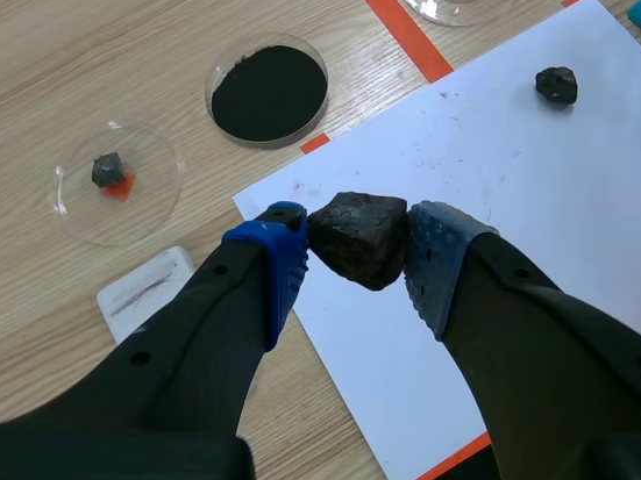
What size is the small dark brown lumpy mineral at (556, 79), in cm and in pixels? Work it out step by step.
Actual size ~ 2.3 cm
Edges: (556, 66), (556, 102)
Size in pixels = 102 - 66 = 36 px
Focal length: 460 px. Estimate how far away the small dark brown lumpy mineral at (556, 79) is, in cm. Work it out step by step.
Distance = focal length * actual size / size in pixels = 460 * 2.3 / 36 = 29.4 cm
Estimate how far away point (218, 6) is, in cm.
35.9
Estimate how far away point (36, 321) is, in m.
0.298
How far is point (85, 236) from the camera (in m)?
0.312
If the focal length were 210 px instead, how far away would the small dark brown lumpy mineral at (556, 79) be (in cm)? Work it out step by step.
Distance = focal length * actual size / size in pixels = 210 * 2.3 / 36 = 13.4 cm
